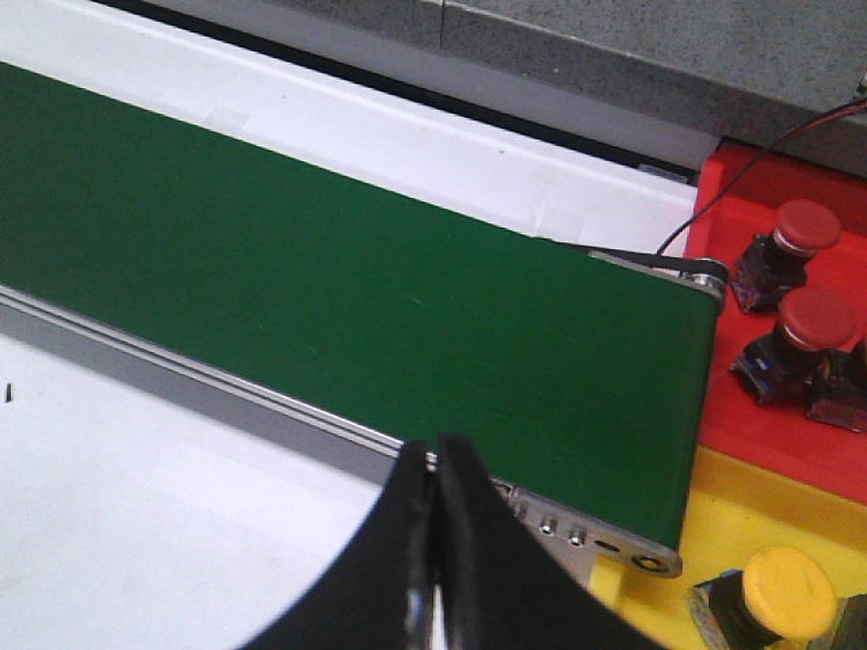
Prompt: If x were measured leftward from the right edge, which of the red button at column 817, row 318 and the image centre would have the higher x, the object or the centre?
Response: The centre

Prompt: If the red button at column 817, row 318 were pushed sideways toward the image's middle, would it go left or right?
Response: Left

Prompt: If the gripper visits the yellow button at column 790, row 596 and then comes home, is the homeward part of the trip rightward as seen from the wrist camera?
Response: No

